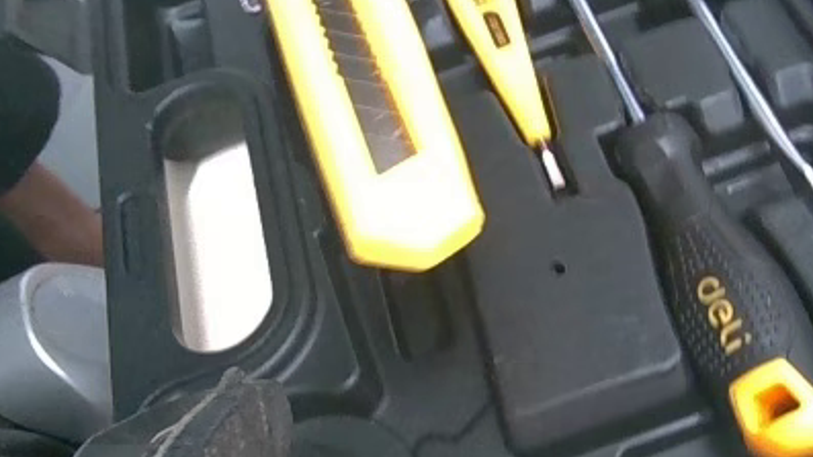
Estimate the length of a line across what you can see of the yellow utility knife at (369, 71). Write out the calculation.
Actual size ≈ 2.8 cm
Edge pixels: (295, 97), (425, 52)
Size in pixels = √((425 - 295)² + (97 - 52)²) = 138 px
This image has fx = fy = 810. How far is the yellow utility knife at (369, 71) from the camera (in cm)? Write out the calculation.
Distance = focal length × actual size / size in pixels = 810 × 2.8 / 138 = 16.4 cm
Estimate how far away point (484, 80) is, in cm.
22.1
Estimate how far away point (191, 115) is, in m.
0.224
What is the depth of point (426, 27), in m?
0.224
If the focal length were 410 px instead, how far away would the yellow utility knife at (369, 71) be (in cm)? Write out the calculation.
Distance = focal length × actual size / size in pixels = 410 × 2.8 / 138 = 8.3 cm
